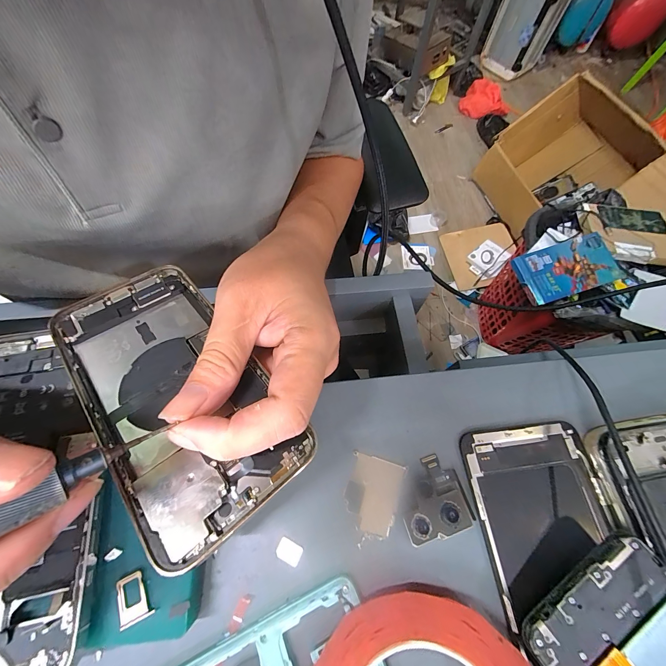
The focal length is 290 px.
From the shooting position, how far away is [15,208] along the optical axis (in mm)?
173

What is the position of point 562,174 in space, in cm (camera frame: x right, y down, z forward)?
(89.9, -62.3, 115.5)

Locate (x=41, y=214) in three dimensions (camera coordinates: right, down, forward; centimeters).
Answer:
(-17.8, -7.2, 17.9)

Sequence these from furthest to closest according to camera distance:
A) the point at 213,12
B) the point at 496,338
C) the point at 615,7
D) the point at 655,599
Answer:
the point at 615,7 > the point at 496,338 > the point at 213,12 > the point at 655,599

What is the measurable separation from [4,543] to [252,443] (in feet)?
0.24

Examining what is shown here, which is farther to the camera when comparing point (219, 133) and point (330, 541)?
point (219, 133)

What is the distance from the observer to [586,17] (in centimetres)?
154.3

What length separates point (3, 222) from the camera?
180 millimetres

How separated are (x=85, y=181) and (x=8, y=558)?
19.0 cm

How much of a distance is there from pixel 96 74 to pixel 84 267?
143 mm

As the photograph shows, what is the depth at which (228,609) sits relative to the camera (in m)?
0.14

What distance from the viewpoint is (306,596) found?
14.6cm

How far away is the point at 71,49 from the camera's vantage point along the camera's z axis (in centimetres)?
13.8

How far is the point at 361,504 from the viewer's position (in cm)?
16.4

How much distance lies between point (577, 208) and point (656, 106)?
1.48m

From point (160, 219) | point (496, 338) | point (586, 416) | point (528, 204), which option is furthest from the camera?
point (528, 204)

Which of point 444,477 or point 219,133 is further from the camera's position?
point 219,133

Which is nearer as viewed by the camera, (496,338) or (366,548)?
(366,548)

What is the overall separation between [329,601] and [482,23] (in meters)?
1.99

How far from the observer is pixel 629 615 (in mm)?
130

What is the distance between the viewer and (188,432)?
0.12m

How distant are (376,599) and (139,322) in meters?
0.20

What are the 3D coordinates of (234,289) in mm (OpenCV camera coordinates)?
(-52, -23, 155)
